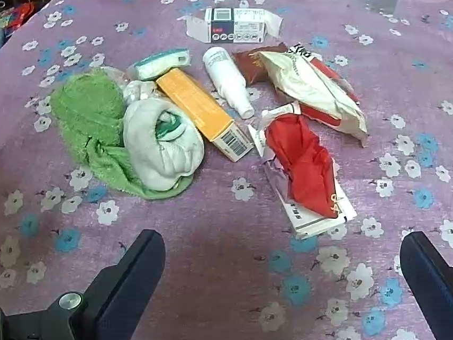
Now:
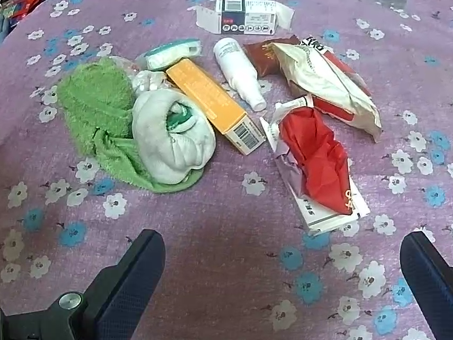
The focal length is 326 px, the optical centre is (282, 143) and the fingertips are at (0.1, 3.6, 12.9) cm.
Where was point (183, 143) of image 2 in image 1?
[172, 150]
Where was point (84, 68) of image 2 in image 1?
[77, 79]
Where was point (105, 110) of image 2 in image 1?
[97, 120]
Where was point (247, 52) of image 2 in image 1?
[236, 61]
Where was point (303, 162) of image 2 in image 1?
[289, 167]
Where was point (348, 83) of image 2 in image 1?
[334, 89]
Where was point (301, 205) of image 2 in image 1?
[288, 209]
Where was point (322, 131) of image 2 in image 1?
[307, 137]
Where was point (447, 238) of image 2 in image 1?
[436, 239]
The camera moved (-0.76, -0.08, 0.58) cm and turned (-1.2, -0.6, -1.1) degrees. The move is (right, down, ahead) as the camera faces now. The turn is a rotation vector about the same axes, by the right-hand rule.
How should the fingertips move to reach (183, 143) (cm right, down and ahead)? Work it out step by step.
Match in image 1: (172, 150)
Lens distortion: small
Without the rotation = (172, 150) rotated by (1.2, 0.6, 1.1) degrees = (176, 141)
Parallax in x = 176 - 183 = -7 px, too small to triangulate
Depth by eye: about 21.4 cm
Right of the camera: about -6.8 cm
Down from the camera: about 0.0 cm
Offset = (right, down, depth) - fingertips = (-6.8, 0.0, 21.4) - (0.1, 3.6, 12.9) = (-6.9, -3.6, 8.5) cm
Would the fingertips close on that exact spot? no
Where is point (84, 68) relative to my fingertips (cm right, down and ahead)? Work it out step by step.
Match in image 1: (77, 79)
Lens distortion: too large to triangulate
Depth by eye: about 21.9 cm
Right of the camera: about -15.7 cm
Down from the camera: about -5.9 cm
Offset = (right, down, depth) - fingertips = (-15.7, -5.9, 21.9) - (0.1, 3.6, 12.9) = (-15.8, -9.5, 9.0) cm
Would the fingertips close on that exact spot? no
